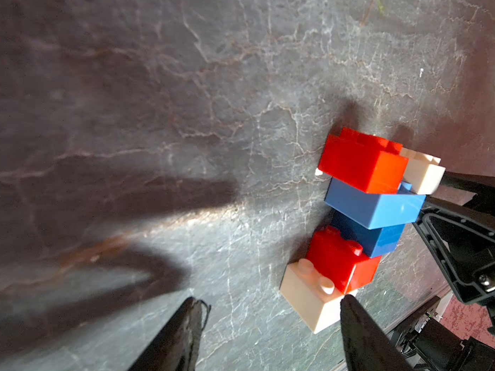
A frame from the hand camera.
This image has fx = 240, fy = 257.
### Is the white stem brick at column 311, row 292 still farther away than 1.4 centimeters along the line the tool tip is pointing?
Yes.

### From the jaws, how far left or right is the white stem brick at column 311, row 292? (Unit: cm)
Right: 2.3 centimeters.

